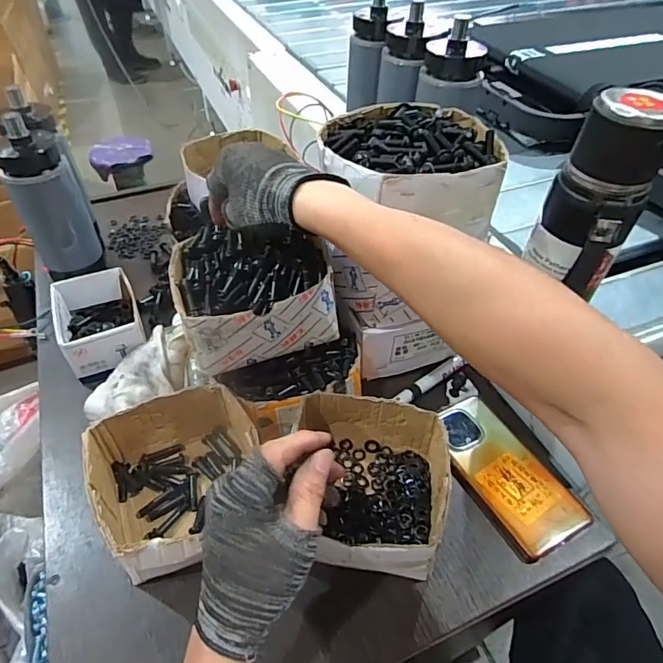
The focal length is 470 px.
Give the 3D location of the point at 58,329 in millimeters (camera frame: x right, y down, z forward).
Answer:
(-310, -2, 528)

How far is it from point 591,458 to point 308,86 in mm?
1039

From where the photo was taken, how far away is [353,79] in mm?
697

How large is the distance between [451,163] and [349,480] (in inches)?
12.03

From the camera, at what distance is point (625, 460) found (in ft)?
0.775

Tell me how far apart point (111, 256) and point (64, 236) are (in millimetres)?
132

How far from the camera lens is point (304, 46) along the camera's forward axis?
1557 millimetres

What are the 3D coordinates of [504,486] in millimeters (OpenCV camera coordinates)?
(167, 150, 460)

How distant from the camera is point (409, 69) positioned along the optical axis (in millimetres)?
614

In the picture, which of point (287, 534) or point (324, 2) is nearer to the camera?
point (287, 534)

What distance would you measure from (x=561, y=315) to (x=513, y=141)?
0.737 meters

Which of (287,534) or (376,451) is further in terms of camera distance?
(376,451)

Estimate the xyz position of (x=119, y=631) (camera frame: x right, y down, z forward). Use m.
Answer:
(-0.174, 0.245, 0.376)

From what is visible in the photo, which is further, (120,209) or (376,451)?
(120,209)

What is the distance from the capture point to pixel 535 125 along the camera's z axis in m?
0.832

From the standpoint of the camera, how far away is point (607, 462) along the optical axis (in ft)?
0.800

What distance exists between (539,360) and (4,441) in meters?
0.745

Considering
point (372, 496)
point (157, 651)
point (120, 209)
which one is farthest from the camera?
point (120, 209)

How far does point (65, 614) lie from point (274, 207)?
37.3 centimetres

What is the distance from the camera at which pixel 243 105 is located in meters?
1.554

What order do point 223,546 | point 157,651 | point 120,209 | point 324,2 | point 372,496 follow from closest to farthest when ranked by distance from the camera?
1. point 223,546
2. point 157,651
3. point 372,496
4. point 120,209
5. point 324,2

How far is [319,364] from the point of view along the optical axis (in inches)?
18.96

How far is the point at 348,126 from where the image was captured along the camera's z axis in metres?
0.468
